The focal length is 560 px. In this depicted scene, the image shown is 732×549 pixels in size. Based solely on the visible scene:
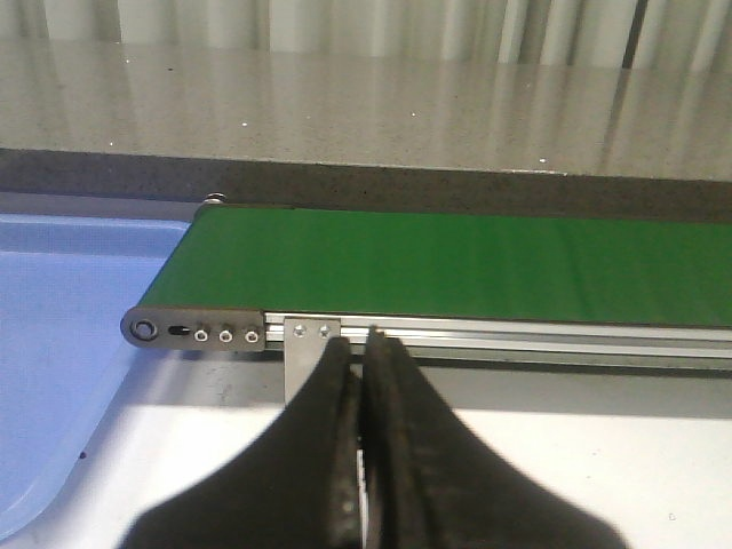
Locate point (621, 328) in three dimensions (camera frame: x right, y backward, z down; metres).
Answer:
(0.149, -0.331, 0.047)

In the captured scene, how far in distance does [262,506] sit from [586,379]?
1.229ft

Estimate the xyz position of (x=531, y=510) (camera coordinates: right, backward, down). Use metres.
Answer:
(0.018, -0.062, 0.029)

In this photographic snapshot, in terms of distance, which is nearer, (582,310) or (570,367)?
(582,310)

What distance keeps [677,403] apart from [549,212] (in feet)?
0.647

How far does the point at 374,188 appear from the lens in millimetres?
504

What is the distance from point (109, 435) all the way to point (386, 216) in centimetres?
24.6

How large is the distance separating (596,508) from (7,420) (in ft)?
1.111

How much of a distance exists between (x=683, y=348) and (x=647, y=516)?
0.322ft

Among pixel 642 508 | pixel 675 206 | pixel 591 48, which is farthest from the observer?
pixel 591 48

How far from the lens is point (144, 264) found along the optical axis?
0.507 m

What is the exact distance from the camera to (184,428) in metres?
0.338

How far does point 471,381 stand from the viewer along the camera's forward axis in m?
0.385

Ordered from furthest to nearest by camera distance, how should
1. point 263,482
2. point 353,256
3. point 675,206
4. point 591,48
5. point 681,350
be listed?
1. point 591,48
2. point 675,206
3. point 353,256
4. point 681,350
5. point 263,482

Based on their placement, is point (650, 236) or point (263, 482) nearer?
point (263, 482)

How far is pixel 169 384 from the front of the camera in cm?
36.9

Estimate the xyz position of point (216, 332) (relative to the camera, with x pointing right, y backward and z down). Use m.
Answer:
(-0.087, -0.326, 0.048)

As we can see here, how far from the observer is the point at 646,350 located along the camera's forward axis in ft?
1.100

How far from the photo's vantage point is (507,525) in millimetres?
59

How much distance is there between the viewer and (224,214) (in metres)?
0.445

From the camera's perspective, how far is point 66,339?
0.406 meters

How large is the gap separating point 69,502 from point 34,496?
30mm

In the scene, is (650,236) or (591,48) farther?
(591,48)
